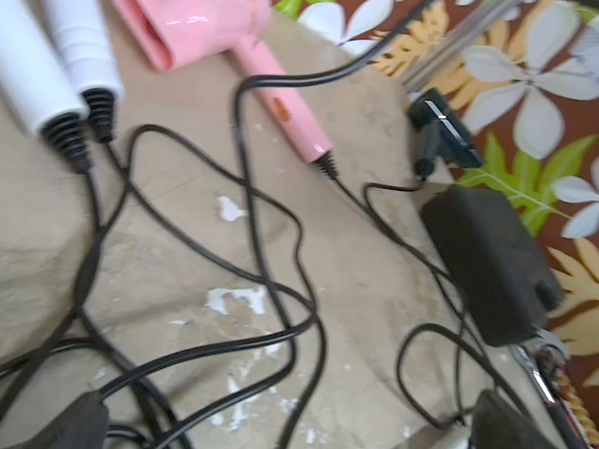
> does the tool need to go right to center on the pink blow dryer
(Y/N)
N
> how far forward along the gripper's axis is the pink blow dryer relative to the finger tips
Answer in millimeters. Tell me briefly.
Roughly 281 mm ahead of the tips.
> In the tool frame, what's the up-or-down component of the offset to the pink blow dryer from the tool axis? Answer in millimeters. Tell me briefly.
Target offset 58 mm up.
